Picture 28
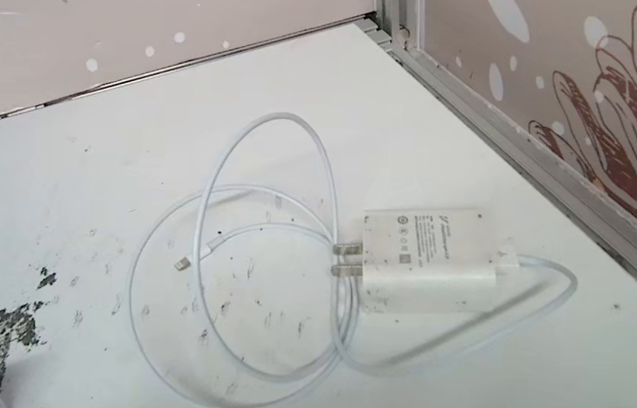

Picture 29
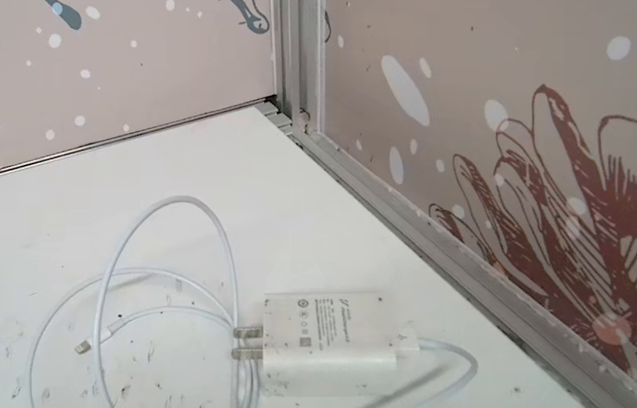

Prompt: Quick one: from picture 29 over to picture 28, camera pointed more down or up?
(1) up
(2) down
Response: (2)

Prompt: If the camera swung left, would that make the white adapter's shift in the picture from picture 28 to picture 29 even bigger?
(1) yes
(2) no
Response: (2)

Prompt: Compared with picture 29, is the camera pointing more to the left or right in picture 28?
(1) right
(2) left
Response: (2)

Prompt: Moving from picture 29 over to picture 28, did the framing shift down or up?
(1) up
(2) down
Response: (2)

